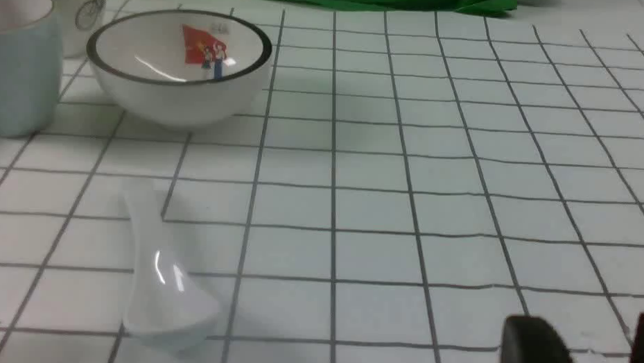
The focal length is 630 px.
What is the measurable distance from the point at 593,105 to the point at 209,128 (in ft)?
0.981

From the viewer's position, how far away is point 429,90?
1.628ft

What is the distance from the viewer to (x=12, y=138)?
0.412m

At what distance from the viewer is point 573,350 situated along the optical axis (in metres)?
0.290

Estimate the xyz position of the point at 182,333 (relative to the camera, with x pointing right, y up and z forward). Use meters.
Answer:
(-0.063, -0.069, 0.291)

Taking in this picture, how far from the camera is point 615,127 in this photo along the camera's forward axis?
466mm

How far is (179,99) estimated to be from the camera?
37.7 cm

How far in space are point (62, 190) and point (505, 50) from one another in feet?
1.282

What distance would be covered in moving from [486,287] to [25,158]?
0.282 m

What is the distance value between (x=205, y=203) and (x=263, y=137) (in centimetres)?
8.0

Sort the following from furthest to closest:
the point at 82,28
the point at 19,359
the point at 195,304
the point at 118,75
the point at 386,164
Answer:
the point at 82,28 → the point at 386,164 → the point at 118,75 → the point at 195,304 → the point at 19,359

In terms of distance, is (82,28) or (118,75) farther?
(82,28)

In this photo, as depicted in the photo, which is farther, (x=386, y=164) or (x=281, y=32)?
(x=281, y=32)

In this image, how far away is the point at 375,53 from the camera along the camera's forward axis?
0.546m

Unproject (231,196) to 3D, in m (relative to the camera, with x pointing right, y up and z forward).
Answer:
(-0.054, -0.009, 0.377)

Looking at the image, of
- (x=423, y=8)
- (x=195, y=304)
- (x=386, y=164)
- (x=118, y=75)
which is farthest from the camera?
(x=423, y=8)

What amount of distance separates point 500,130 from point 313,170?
0.148 meters

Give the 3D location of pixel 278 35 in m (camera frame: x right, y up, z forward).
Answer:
(-0.038, 0.129, 0.563)

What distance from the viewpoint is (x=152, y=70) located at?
0.446 meters

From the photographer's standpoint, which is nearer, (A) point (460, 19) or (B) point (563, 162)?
(B) point (563, 162)

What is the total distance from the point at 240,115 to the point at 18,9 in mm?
151

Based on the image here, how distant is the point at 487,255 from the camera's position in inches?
13.50

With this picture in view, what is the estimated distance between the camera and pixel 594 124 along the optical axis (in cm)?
46.6
